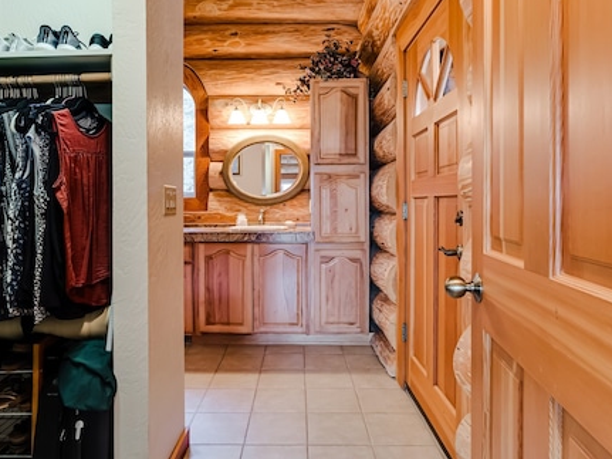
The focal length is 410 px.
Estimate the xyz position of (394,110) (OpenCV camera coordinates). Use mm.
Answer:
(586, -804, 2762)

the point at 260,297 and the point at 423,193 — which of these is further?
the point at 260,297

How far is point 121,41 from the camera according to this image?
134 centimetres

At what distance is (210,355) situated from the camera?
123 inches

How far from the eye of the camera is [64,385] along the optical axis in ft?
4.64

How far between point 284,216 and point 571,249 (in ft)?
10.7

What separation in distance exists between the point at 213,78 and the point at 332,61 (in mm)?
1151

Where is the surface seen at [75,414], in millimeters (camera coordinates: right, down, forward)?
(-825, 659, 1446)

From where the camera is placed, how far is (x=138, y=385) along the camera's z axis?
1.42 m

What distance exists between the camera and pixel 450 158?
187 cm

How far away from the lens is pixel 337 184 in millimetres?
3181

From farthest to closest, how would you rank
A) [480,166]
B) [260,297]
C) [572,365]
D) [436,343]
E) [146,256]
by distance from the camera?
[260,297] > [436,343] > [146,256] > [480,166] > [572,365]

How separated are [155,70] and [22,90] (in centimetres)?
60

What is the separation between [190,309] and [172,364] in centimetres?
156

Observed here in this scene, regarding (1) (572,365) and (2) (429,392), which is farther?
(2) (429,392)

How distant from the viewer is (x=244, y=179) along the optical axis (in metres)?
3.81

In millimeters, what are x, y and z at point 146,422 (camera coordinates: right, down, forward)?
(-565, 681, 1442)

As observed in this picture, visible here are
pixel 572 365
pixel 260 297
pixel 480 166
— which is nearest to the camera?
pixel 572 365

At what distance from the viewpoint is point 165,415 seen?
163 centimetres

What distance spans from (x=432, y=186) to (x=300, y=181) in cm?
185

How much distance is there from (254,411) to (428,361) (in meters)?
0.98

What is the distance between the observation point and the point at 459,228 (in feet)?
5.89

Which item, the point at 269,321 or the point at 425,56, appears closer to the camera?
the point at 425,56
